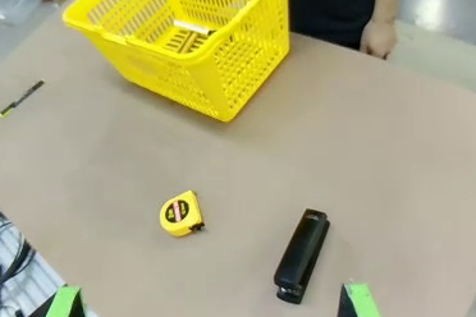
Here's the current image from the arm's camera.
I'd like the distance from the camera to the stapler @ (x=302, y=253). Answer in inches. About 21.8 in from the camera.
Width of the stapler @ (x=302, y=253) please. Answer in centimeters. Around 4.2 cm across.
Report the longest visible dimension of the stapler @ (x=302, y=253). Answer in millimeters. 121 mm end to end.
